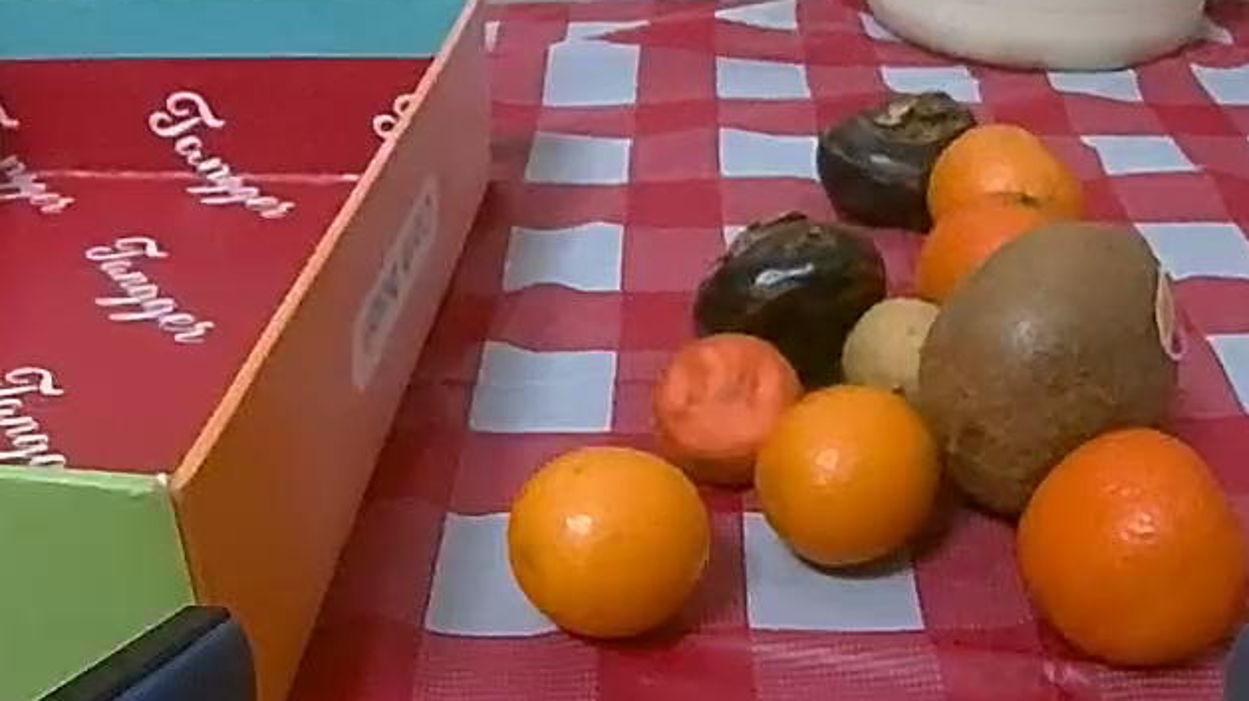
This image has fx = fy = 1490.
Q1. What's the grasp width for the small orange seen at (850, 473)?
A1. 32 millimetres

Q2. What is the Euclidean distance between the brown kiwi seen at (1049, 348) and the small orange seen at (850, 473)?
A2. 41 millimetres

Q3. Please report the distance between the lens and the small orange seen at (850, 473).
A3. 251 millimetres

